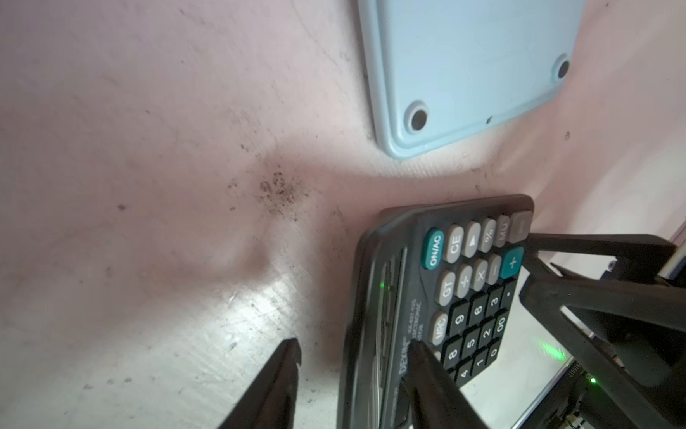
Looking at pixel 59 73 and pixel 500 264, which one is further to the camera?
pixel 500 264

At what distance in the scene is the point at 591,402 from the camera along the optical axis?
27.9cm

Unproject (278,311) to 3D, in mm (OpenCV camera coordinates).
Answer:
(-29, 41, 121)

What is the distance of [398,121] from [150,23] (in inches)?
3.23

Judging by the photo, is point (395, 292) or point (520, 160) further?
point (520, 160)

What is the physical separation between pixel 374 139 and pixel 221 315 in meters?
0.10

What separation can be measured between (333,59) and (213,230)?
7.4 centimetres

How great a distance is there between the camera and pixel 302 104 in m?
0.10

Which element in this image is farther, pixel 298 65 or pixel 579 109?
pixel 579 109

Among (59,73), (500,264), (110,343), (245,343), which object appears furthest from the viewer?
(500,264)

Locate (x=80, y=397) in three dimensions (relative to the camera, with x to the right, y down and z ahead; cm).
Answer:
(-9.4, 6.1, 9.8)

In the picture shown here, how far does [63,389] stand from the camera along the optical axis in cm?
9.5

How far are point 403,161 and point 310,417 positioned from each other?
0.459 feet

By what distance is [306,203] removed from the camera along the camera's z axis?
0.11m

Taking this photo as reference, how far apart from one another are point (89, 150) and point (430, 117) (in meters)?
0.11

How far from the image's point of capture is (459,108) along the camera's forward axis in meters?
0.11

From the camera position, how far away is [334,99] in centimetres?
10.0

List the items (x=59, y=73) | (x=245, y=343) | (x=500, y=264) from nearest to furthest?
(x=59, y=73)
(x=245, y=343)
(x=500, y=264)

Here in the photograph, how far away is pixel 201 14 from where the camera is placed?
78 millimetres

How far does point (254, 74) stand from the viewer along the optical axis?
8.7 cm

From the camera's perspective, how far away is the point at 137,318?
0.10 meters

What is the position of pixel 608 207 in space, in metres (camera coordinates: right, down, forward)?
(0.233, -0.006, 0.221)

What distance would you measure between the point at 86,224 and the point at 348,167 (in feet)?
0.29
